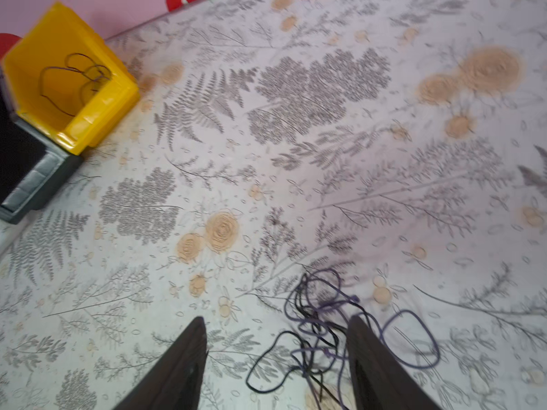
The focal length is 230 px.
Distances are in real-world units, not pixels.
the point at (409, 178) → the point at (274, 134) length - 13.7 cm
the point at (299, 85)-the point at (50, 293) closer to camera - The point at (299, 85)
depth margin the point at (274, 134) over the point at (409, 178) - 5.4 cm
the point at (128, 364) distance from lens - 23.9 cm
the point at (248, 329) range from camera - 20.9 cm
